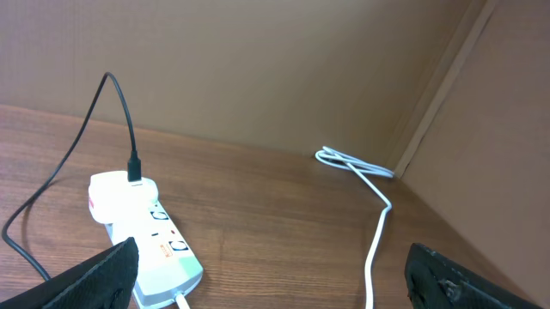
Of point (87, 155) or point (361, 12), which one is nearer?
point (87, 155)

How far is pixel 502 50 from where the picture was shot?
58.5 cm

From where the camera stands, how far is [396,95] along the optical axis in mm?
695

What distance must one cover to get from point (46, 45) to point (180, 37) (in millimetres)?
232

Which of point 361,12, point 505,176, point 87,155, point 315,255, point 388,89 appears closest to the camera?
point 315,255

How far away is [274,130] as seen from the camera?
0.668 metres

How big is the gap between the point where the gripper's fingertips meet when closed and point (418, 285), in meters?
0.047

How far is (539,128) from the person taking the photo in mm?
486

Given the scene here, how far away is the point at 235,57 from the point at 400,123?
0.459m

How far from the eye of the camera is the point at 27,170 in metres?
0.379

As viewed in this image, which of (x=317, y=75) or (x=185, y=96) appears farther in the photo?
(x=317, y=75)

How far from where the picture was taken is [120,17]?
0.500 meters

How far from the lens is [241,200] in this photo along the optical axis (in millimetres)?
454

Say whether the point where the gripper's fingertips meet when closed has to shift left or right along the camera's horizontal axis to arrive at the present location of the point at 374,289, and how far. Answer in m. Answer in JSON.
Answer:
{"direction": "right", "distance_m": 0.132}

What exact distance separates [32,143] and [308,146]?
0.542m

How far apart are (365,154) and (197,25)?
20.43 inches

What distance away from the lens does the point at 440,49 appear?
0.665 meters

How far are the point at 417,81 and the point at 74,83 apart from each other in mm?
760

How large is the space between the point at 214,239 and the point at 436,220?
483mm

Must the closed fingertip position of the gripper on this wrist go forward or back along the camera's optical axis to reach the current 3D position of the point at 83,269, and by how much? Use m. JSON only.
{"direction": "back", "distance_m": 0.024}

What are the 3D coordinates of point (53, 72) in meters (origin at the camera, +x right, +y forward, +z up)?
(-0.409, 0.517, 0.152)

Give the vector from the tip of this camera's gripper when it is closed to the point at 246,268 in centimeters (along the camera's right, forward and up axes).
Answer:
(-3.1, 23.7, -10.2)

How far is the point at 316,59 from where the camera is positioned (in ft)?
2.007

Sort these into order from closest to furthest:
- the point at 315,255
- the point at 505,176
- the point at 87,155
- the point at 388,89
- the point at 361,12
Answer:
the point at 315,255
the point at 87,155
the point at 505,176
the point at 361,12
the point at 388,89

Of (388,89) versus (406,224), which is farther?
(388,89)

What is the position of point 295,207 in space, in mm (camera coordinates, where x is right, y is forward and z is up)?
(40, 480, -92)

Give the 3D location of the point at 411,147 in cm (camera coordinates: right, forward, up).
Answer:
(38.0, 75.9, 1.8)
